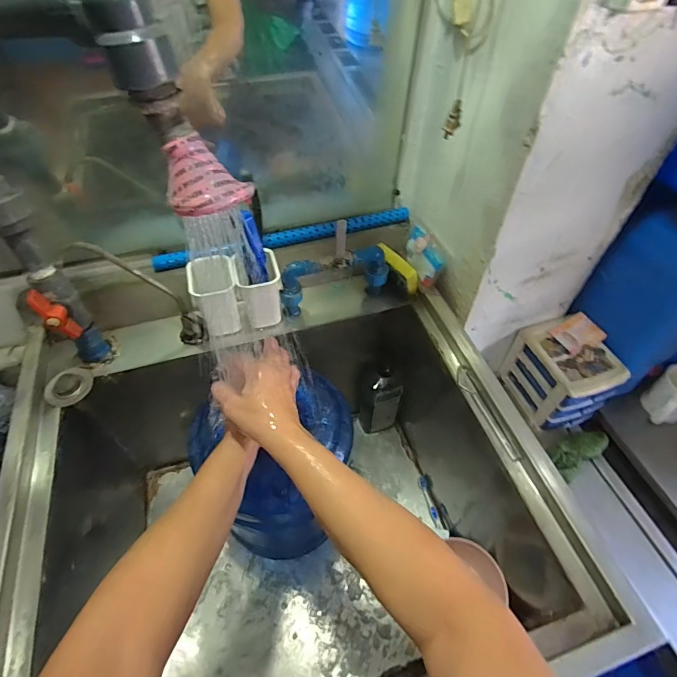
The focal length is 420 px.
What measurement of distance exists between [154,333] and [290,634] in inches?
24.89

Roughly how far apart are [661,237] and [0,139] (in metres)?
1.044

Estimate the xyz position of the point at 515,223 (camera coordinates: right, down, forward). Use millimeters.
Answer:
(253, -165, 597)

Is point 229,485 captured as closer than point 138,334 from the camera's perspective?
Yes

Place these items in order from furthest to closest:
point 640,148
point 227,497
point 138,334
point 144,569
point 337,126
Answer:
point 138,334 > point 337,126 > point 640,148 > point 227,497 > point 144,569

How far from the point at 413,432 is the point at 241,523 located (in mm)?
482

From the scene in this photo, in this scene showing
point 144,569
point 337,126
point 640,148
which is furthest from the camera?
point 337,126

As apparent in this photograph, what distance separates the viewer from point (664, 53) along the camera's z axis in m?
0.467

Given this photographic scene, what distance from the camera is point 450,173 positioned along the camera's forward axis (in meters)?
0.681

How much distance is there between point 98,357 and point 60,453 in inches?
6.48

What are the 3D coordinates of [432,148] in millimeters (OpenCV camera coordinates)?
(163, -330, 723)

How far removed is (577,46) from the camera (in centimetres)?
42.1

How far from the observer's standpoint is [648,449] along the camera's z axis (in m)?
0.897

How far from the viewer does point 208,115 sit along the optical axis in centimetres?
92.3

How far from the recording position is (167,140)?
1.038ft

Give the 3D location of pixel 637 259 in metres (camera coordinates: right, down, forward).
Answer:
(0.540, -0.144, 0.751)

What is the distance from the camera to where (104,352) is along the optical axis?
28.42 inches

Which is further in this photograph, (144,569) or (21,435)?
(21,435)

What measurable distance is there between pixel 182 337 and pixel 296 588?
55.3 centimetres

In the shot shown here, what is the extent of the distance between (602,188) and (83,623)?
0.785 metres

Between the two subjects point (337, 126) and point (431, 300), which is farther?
point (431, 300)

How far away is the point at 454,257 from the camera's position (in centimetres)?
74.5

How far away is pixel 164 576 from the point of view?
0.360 meters
